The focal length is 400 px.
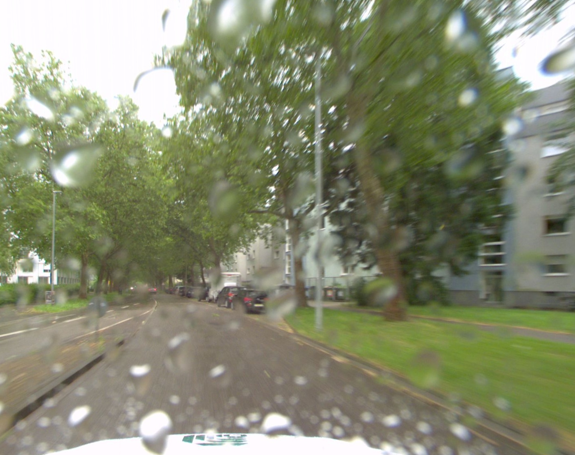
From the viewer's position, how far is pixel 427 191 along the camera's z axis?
22.8 m

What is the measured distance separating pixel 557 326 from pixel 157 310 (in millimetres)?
18158

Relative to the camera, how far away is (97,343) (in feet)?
28.5

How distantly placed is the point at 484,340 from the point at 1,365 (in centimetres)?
1003

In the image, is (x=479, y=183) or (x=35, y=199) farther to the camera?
(x=35, y=199)

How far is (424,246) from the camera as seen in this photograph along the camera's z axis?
2328 cm

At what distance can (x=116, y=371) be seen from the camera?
621cm

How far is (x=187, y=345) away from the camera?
932 centimetres

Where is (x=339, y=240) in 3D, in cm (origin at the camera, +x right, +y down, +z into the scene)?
(313, 92, 2733)

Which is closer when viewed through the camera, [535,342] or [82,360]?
[82,360]

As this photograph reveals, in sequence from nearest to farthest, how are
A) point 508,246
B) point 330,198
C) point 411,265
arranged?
point 411,265, point 330,198, point 508,246

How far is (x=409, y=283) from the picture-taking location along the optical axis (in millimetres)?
25959

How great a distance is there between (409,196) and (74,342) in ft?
63.2

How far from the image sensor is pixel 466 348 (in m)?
8.40

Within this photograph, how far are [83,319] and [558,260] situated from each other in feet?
103

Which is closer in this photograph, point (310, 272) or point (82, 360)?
point (82, 360)

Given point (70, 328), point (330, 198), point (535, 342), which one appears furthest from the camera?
point (330, 198)

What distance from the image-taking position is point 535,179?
108ft

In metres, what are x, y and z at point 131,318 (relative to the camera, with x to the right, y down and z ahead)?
(-7.44, 4.18, 17.53)

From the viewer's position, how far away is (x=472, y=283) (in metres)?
33.0

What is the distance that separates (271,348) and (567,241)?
1148 inches

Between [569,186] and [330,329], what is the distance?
27.4 meters

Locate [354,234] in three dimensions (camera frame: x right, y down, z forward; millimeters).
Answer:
(4034, 523, 27171)
